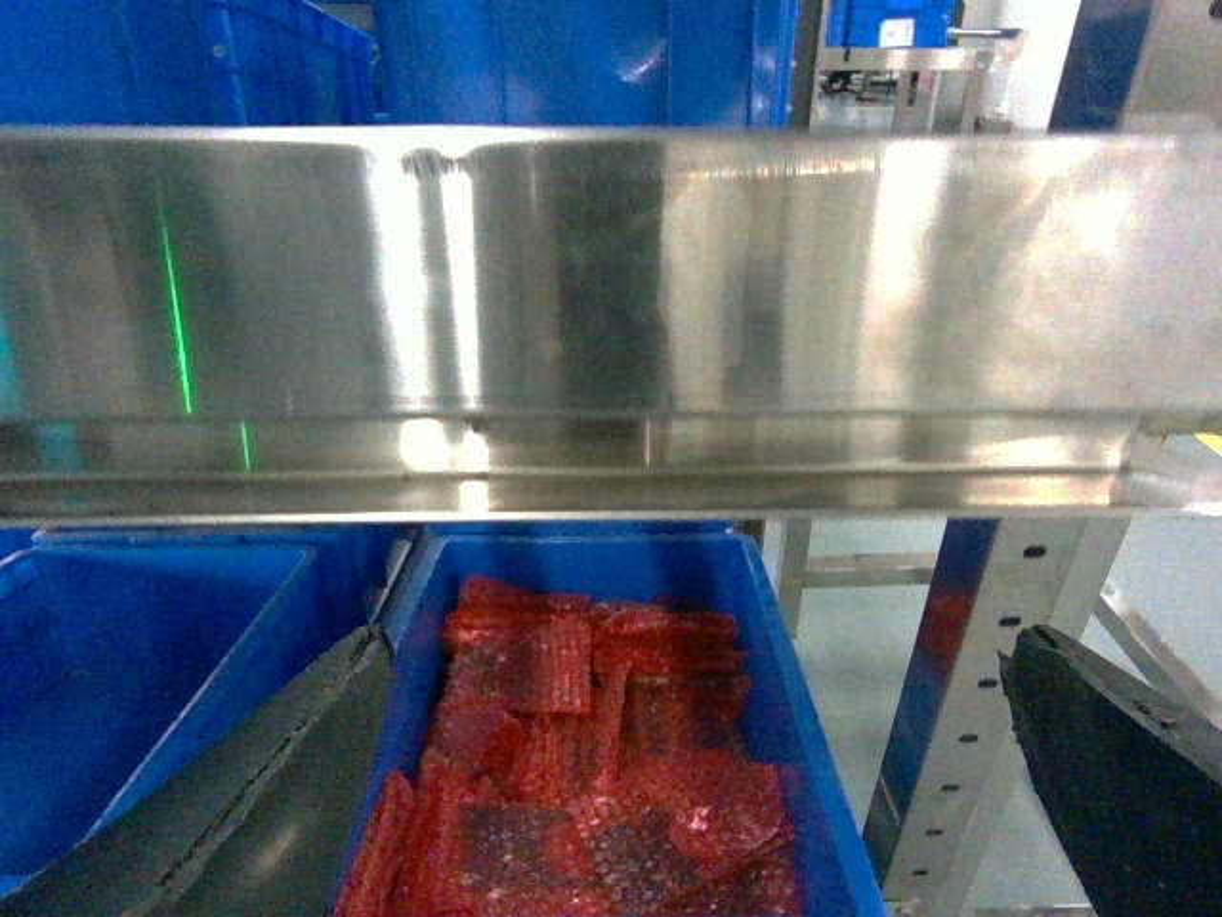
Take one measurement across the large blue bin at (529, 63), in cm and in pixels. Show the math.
Physical size: about 31.8 cm
Edges: (384, 63), (789, 63)
Apparent size = 789 - 384 = 405 px
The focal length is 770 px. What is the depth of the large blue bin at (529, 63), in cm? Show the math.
Depth = focal length * physical size / apparent size = 770 * 31.8 / 405 = 60.5 cm
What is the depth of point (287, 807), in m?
0.075
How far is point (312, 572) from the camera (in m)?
0.784
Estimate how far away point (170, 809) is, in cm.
6.8
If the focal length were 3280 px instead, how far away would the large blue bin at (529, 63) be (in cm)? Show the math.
Depth = focal length * physical size / apparent size = 3280 * 31.8 / 405 = 257.5 cm
